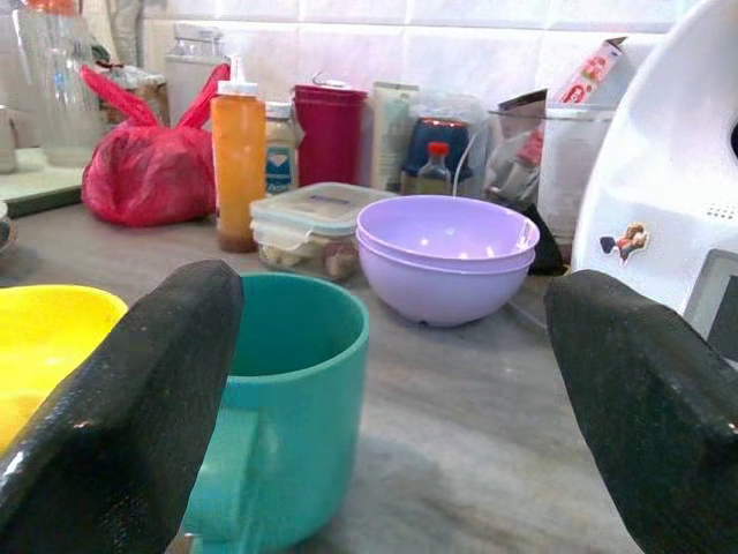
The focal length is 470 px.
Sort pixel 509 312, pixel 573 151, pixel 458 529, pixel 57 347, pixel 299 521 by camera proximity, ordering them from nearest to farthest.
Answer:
1. pixel 299 521
2. pixel 458 529
3. pixel 57 347
4. pixel 509 312
5. pixel 573 151

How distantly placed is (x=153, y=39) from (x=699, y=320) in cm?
94.7

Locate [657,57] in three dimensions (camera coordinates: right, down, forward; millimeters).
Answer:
(213, -158, 347)

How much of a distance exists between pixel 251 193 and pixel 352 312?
0.308 meters

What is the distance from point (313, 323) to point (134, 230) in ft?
1.313

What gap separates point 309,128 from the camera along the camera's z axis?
0.631 metres

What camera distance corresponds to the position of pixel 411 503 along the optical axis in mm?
209

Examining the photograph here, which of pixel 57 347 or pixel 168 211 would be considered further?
pixel 168 211

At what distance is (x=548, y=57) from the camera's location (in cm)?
54.1

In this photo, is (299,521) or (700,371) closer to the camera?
(700,371)

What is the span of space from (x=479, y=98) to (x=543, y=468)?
0.470m

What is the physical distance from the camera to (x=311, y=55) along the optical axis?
27.80 inches

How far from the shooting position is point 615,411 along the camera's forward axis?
7.3 cm

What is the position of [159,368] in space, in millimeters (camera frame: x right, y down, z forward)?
(-27, 13, 61)

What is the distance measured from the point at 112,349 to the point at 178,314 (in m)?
0.010

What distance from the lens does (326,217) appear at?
416 millimetres

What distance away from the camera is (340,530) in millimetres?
193

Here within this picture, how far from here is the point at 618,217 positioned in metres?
0.310

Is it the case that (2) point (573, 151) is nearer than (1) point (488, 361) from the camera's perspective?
No

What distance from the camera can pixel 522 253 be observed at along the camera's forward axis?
320mm

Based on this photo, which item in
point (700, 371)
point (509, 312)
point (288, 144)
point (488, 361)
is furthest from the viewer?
point (288, 144)

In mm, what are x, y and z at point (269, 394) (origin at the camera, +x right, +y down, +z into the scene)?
(-30, 37, 141)

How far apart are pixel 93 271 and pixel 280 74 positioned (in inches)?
18.17
